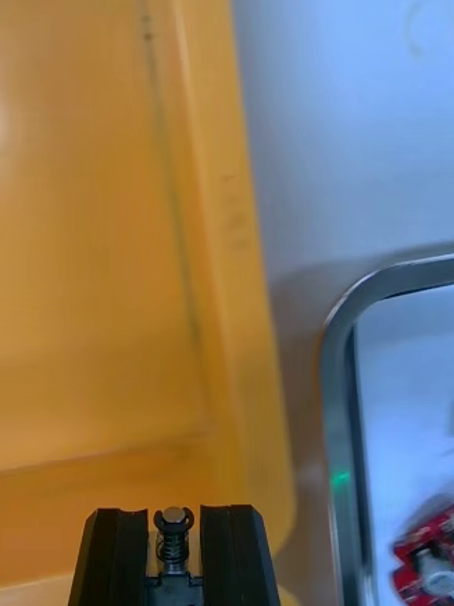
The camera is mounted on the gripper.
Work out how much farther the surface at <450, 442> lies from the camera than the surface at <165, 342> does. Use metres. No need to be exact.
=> The gap is 0.04 meters.
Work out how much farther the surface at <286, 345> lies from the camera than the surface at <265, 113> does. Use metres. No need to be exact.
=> The gap is 0.03 meters.
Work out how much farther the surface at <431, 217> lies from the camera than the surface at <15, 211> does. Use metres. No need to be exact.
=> The gap is 0.03 meters.
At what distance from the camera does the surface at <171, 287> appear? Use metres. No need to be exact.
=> Maybe 0.23 meters.
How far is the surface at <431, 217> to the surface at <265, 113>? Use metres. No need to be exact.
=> About 0.09 meters apart.
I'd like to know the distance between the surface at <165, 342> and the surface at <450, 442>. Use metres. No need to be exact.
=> I'd say 0.15 meters.
